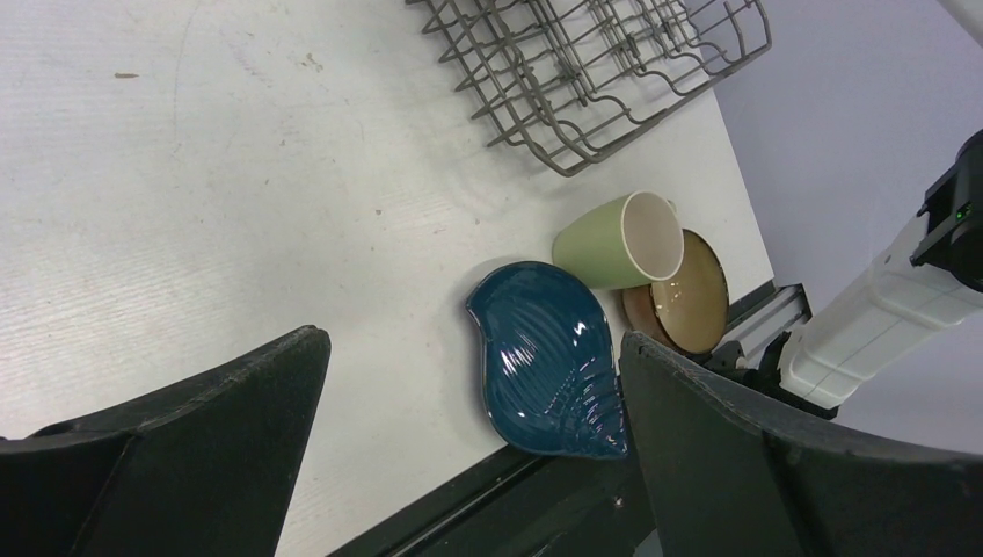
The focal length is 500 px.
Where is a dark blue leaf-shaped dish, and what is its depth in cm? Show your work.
Location: (551, 382)
Endpoints: (528, 261), (563, 454)
Size in pixels = sqrt((563 - 528)**2 + (454 - 261)**2) = 196 px
True size ~ 16.8 cm
Distance from the camera = focal length * true size / size in pixels = 500 * 16.8 / 196 = 42.9 cm
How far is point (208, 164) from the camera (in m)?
0.34
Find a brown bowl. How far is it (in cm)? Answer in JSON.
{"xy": [674, 308], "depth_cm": 54.2}
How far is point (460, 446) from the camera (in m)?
0.41
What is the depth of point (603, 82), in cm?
58.1
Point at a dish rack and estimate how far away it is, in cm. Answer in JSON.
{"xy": [584, 69], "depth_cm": 56.7}
